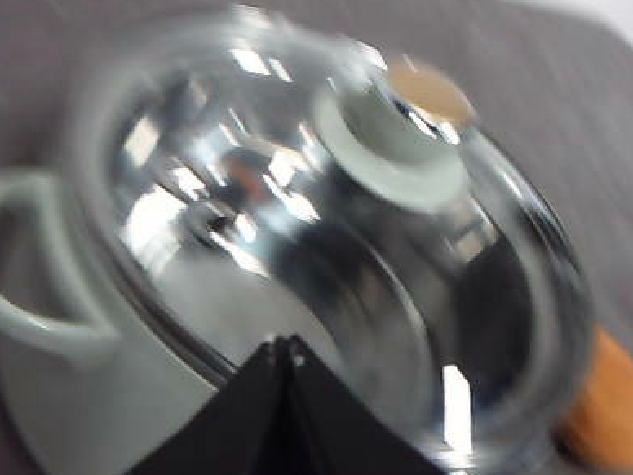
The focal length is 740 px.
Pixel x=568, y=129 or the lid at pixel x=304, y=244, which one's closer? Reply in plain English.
I'd say the lid at pixel x=304, y=244.
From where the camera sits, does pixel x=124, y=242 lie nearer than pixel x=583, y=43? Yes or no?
Yes
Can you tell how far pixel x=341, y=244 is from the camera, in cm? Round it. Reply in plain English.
About 43 cm from the camera.
